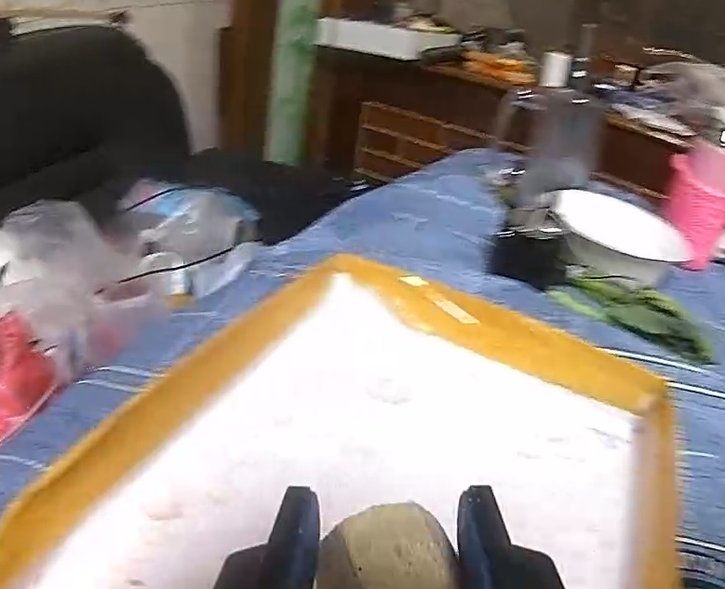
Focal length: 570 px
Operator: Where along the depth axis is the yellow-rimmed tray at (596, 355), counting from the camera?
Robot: roughly 325mm
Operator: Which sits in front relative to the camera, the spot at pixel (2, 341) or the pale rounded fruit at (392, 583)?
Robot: the pale rounded fruit at (392, 583)
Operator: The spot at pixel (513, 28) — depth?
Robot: roughly 1142mm
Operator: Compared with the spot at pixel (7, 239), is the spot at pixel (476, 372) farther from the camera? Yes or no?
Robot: no
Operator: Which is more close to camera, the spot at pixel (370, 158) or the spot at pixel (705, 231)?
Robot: the spot at pixel (705, 231)
